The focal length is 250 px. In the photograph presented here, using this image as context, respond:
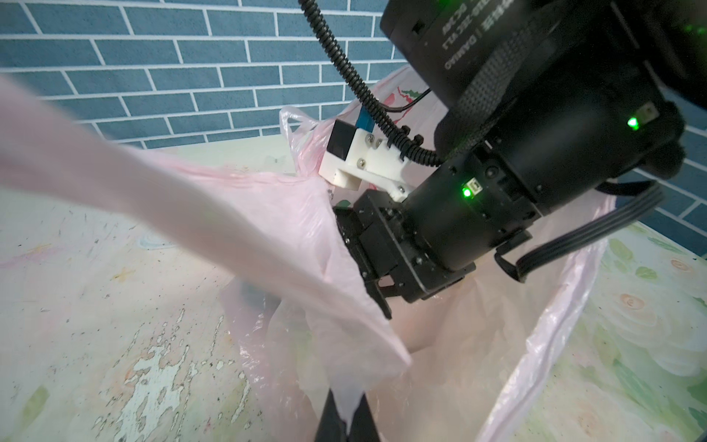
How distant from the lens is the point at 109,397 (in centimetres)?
22.3

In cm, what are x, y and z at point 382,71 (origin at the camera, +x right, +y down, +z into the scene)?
(9.6, -40.2, 64.3)

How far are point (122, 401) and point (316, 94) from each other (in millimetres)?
627

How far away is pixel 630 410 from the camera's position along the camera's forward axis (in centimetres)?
24.5

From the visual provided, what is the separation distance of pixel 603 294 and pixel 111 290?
638 mm

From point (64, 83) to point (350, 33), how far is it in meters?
0.555

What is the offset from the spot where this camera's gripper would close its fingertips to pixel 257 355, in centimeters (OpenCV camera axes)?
(-9.3, 6.6, 16.5)

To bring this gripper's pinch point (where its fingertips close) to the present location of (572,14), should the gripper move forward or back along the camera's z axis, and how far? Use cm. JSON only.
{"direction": "back", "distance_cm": 2.1}

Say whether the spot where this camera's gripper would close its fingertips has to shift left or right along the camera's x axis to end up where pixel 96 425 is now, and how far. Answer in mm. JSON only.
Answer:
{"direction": "left", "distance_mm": 212}

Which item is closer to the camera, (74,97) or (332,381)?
(332,381)

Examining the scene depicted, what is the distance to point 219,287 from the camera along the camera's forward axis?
0.307 metres

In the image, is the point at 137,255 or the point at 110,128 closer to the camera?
the point at 137,255

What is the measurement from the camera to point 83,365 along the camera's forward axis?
9.40 inches

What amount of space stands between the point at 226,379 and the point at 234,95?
0.545 meters

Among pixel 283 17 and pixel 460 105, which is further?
pixel 283 17

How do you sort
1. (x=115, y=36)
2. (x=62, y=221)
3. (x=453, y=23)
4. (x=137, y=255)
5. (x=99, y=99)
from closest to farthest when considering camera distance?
1. (x=453, y=23)
2. (x=137, y=255)
3. (x=62, y=221)
4. (x=115, y=36)
5. (x=99, y=99)

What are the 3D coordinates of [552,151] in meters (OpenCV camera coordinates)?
(0.079, -0.031, 0.095)

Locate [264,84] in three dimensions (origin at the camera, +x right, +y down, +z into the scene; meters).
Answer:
(-0.183, -0.323, 0.561)

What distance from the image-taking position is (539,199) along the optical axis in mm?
102

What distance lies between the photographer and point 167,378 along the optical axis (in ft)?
0.776

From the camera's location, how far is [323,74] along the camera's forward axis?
593mm

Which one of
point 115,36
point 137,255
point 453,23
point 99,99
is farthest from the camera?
point 99,99

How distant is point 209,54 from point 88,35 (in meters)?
0.181

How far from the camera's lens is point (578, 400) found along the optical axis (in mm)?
248

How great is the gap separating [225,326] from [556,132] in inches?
12.11

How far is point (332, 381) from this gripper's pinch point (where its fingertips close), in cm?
0.8

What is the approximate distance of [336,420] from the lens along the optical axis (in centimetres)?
7.3
